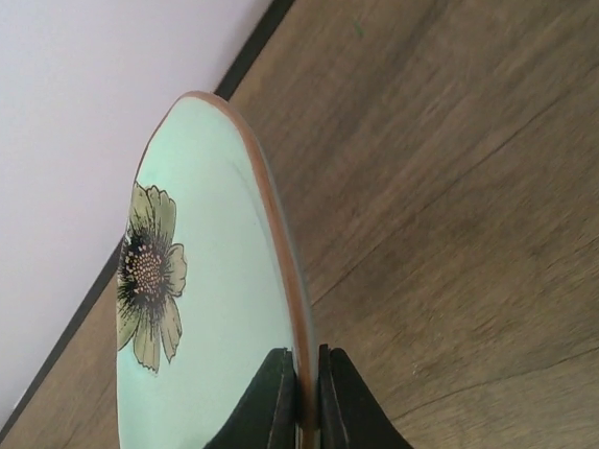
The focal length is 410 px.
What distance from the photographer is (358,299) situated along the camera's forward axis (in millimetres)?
244

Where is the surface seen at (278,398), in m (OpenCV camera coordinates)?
(-0.004, 0.030, 0.069)

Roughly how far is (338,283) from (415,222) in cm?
6.2

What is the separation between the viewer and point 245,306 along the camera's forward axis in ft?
0.486

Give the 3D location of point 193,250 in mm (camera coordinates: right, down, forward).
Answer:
(-46, 11, 176)

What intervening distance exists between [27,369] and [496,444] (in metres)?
0.595

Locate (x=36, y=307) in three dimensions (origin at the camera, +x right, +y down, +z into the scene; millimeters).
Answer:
(-299, 94, 458)

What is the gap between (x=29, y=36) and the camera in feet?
0.815

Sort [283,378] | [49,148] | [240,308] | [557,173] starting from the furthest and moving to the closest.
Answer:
[49,148], [557,173], [240,308], [283,378]

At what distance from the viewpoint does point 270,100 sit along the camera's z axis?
0.289m

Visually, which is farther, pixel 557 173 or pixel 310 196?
pixel 310 196

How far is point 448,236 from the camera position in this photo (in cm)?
21.2

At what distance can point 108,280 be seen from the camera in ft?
1.461

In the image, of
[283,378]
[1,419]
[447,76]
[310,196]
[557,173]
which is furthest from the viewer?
[1,419]

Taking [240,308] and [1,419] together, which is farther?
[1,419]

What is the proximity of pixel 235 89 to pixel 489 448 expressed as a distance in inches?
11.23

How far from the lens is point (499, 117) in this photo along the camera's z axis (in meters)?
0.197

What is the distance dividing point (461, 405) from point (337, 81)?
0.197 m

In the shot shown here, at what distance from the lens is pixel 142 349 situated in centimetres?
21.5

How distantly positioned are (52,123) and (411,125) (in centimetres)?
25.8

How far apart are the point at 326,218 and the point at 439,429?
134 millimetres

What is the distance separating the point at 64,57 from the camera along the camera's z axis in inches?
10.59

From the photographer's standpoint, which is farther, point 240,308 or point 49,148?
point 49,148
